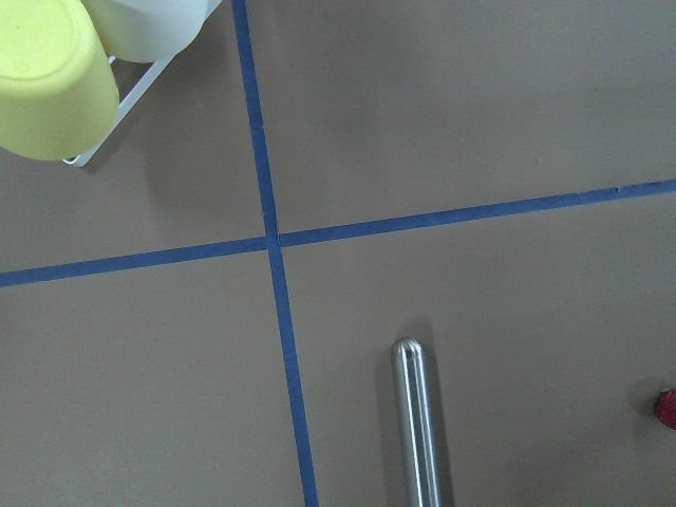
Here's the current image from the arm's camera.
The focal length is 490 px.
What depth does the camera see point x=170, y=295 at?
Somewhere near 0.356 m.
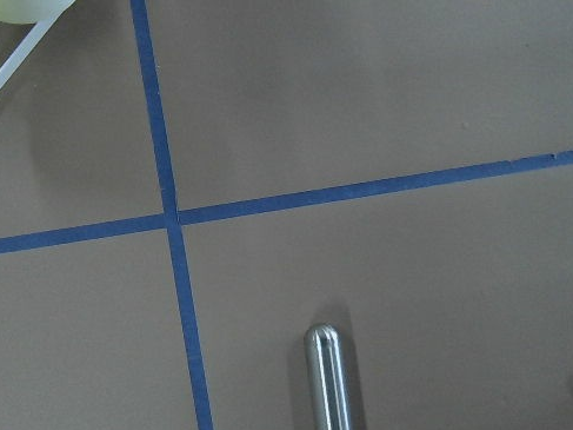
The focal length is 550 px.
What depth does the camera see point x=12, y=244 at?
Somewhere near 0.345 m.
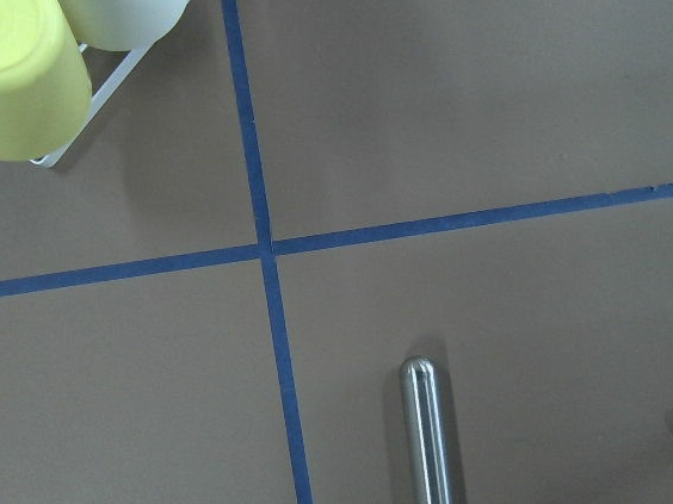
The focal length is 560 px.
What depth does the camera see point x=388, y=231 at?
Somewhere near 0.367 m.
